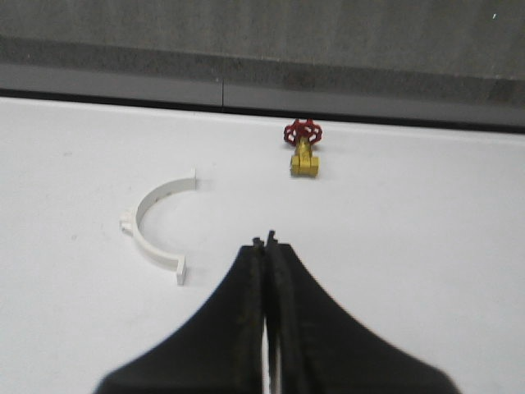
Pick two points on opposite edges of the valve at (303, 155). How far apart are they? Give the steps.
Actual span ≈ 7.2 cm
Opposite edges: (303, 122), (303, 175)
Apparent span = 175 - 122 = 53 px
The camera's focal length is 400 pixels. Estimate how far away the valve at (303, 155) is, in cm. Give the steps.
Distance = focal length × actual span / apparent span = 400 × 7.2 / 53 = 54.3 cm
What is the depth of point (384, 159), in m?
0.548
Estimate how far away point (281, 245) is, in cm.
12.6
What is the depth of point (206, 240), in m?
0.428
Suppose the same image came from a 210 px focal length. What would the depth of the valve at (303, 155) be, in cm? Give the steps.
Distance = focal length × actual span / apparent span = 210 × 7.2 / 53 = 28.5 cm
